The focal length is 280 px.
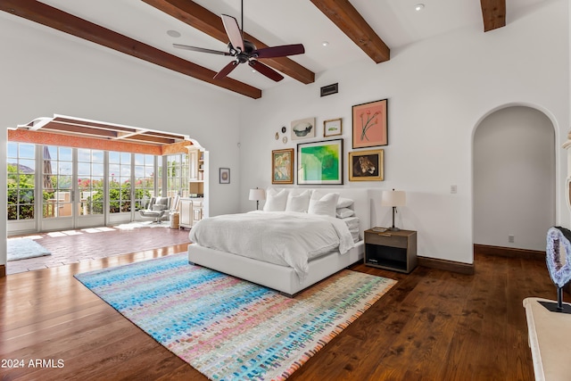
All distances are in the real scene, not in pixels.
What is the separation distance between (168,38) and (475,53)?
4.25 meters

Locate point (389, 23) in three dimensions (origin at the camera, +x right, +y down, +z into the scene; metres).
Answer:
(1.37, -2.20, 3.74)

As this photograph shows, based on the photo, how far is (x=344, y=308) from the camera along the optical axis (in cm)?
268

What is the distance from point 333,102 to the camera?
5.08 meters

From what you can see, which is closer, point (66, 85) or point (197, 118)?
point (66, 85)

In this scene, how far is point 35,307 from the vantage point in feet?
8.79

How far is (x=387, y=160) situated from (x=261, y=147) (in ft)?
9.11

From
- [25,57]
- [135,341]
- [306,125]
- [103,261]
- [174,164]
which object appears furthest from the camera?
[174,164]

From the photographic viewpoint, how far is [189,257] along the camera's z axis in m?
4.11

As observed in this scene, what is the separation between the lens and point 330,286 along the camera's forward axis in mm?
3240

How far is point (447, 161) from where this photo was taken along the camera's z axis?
154 inches

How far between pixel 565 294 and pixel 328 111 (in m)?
3.96

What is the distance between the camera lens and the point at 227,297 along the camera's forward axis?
2.94 m

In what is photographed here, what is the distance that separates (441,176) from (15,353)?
15.5ft

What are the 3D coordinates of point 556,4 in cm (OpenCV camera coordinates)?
(312, -215, 326)

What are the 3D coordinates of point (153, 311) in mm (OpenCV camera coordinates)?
(-1218, 1116, 2605)

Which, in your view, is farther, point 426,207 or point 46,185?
point 46,185

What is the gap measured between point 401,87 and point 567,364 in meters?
3.99

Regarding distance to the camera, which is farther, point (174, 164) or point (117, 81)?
point (174, 164)

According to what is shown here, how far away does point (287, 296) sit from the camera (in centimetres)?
296

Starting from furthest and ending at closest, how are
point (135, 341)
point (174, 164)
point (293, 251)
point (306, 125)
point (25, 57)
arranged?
point (174, 164), point (306, 125), point (25, 57), point (293, 251), point (135, 341)

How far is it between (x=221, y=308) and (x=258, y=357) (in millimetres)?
860

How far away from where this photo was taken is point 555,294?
300 centimetres
